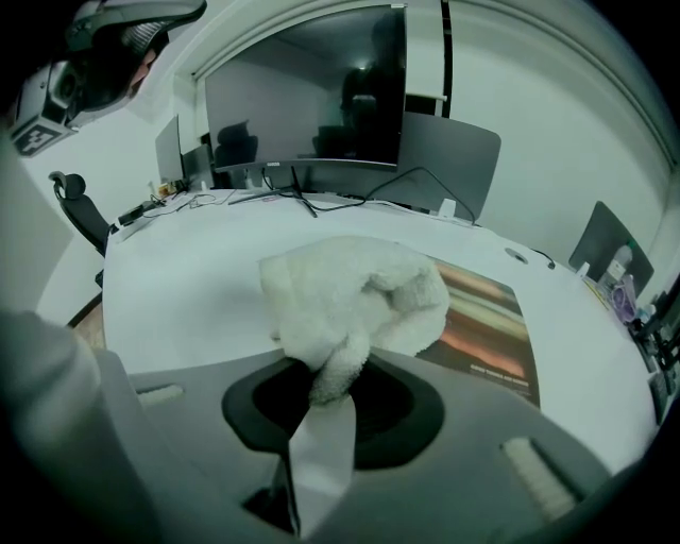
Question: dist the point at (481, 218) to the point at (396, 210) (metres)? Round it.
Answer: About 0.24 metres

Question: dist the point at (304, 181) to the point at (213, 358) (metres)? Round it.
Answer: About 0.53 metres

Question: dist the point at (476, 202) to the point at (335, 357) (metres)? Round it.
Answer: About 0.47 metres

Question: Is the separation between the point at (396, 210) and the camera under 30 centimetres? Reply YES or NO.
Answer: NO

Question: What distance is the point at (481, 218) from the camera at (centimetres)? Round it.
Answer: About 34 centimetres

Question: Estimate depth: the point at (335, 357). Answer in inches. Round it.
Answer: About 3 inches

